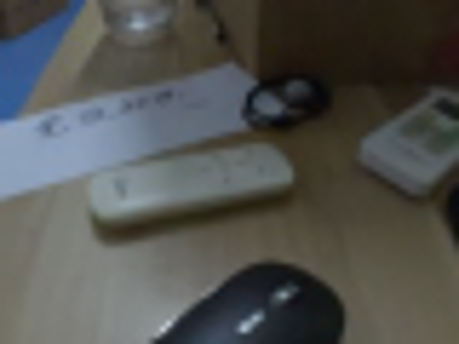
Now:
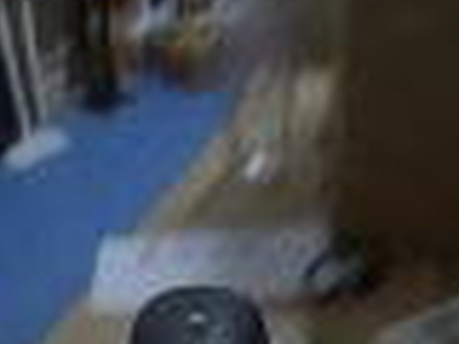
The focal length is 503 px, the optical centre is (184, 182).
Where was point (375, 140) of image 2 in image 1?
out of view
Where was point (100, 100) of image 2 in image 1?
out of view
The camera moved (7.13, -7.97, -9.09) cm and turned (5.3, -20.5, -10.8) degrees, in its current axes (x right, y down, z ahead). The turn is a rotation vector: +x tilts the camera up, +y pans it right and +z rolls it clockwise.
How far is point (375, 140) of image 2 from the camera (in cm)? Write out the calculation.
In image 1: out of view, so can't triangulate
Depth ≈ 36.9 cm
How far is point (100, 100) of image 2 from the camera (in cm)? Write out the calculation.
In image 1: out of view, so can't triangulate
Depth ≈ 253.3 cm
